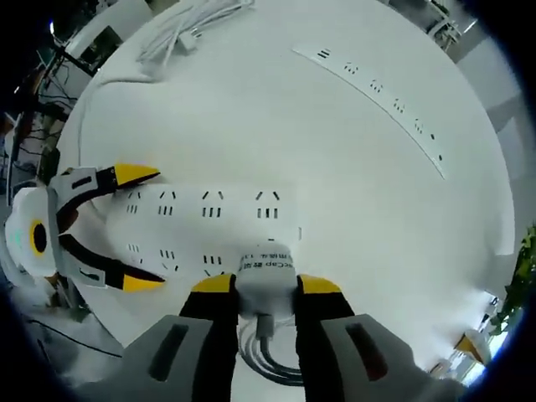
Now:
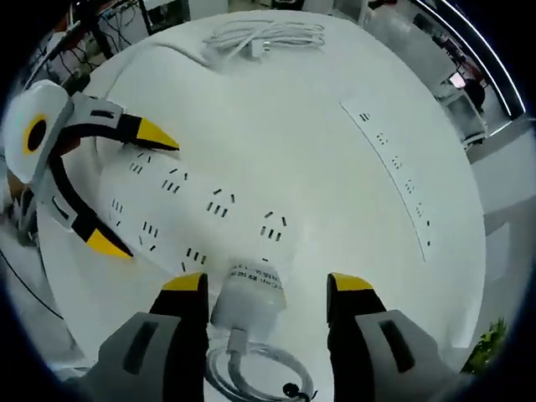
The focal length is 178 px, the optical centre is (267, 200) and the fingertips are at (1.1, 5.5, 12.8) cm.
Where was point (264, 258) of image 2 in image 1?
[270, 238]
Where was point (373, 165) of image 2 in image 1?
[353, 99]
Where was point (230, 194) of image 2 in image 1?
[218, 192]
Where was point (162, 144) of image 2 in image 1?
[143, 177]
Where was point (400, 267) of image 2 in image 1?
[418, 193]
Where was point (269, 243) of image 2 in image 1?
[269, 222]
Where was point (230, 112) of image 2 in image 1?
[191, 114]
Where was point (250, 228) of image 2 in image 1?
[247, 215]
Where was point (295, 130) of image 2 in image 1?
[258, 100]
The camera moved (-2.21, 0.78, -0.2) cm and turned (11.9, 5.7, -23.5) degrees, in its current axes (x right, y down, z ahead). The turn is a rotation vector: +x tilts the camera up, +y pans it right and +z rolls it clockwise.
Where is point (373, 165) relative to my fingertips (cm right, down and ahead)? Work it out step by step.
Same point in image 1: (353, 99)
Lens distortion: too large to triangulate
Estimated depth ≈ 19.8 cm
Right of the camera ≈ 13.8 cm
Down from the camera ≈ -4.5 cm
Offset = (right, down, depth) − fingertips = (13.8, -4.5, 19.8) − (1.1, 5.5, 12.8) = (12.7, -10.0, 7.0) cm
Between the fingers? no
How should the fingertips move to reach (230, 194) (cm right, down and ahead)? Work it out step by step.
Same point in image 1: (218, 192)
Lens distortion: small
Without the rotation = (218, 192) rotated by (-11.9, -5.7, 23.5) degrees = (199, 205)
Shift in x = 199 − 230 = -31 px
Pixels from centre = 199 − 267 = -68 px
Depth = (focal length × move right − pixels from centre × move ahead) / shift = (178 × (-2.21) − (-68) × (-0.2)) / (-31) = (-393.38 − 13.6) / (-31) = -406.98 / (-31) = 13.1 cm
Right of the camera = (x − centre x) × depth / focal length = (230 − 267) × 13.1 / 178 = -2.7 cm
Down from the camera = (y − centre y) × depth / focal length = (194 − 200) × 13.1 / 178 = -0.4 cm
Offset = (right, down, depth) − fingertips = (-2.7, -0.4, 13.1) − (1.1, 5.5, 12.8) = (-3.8, -5.9, 0.3) cm
Between the fingers? no
